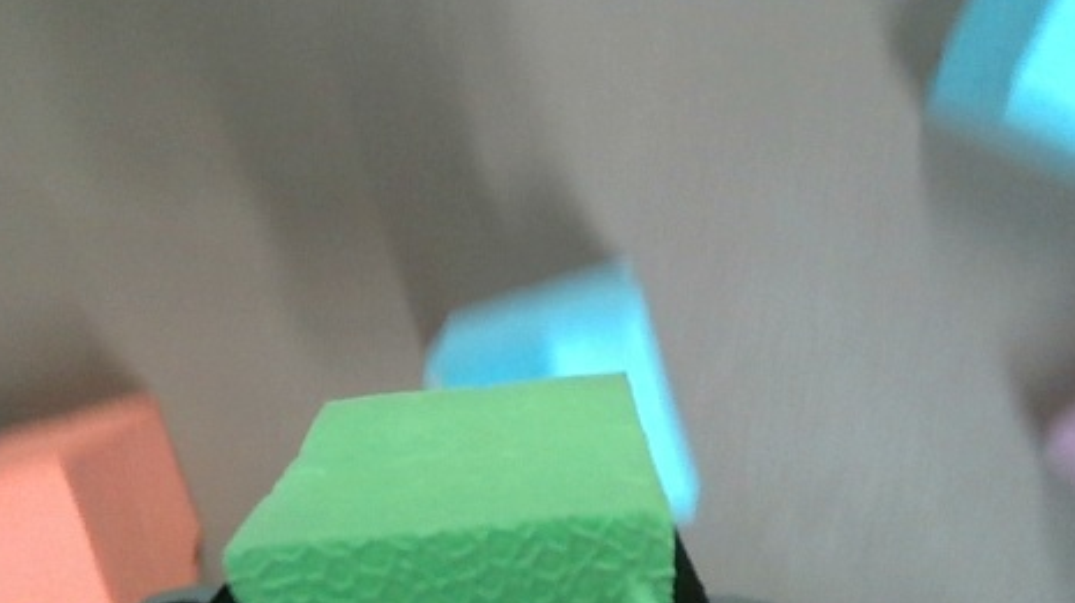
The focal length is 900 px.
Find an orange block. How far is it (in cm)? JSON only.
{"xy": [58, 525], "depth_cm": 24.3}
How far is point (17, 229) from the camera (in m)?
0.30
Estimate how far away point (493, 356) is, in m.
0.23
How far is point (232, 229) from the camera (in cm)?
29.4
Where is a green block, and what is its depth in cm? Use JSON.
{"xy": [449, 574], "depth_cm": 11.0}
